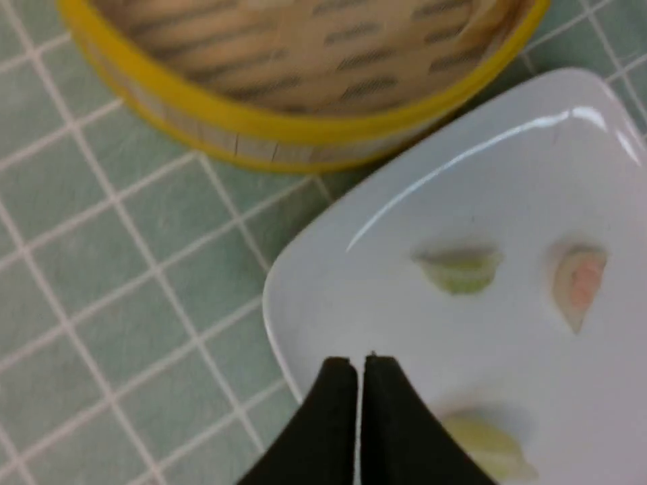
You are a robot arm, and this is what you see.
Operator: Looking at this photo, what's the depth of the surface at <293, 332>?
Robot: Along the camera's viewing axis, the surface at <293, 332> is 295 millimetres out.
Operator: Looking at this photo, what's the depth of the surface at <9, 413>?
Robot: Along the camera's viewing axis, the surface at <9, 413> is 285 millimetres out.
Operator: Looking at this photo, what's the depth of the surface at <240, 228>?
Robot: Along the camera's viewing axis, the surface at <240, 228> is 313 millimetres out.
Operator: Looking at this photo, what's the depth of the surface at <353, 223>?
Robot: Along the camera's viewing axis, the surface at <353, 223> is 309 millimetres out.
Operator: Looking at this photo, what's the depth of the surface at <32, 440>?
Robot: Along the camera's viewing axis, the surface at <32, 440> is 285 millimetres out.
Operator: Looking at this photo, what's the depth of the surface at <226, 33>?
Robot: Along the camera's viewing axis, the surface at <226, 33> is 300 millimetres out.
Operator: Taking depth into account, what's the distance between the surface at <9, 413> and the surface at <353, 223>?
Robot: The estimated distance from the surface at <353, 223> to the surface at <9, 413> is 183 millimetres.
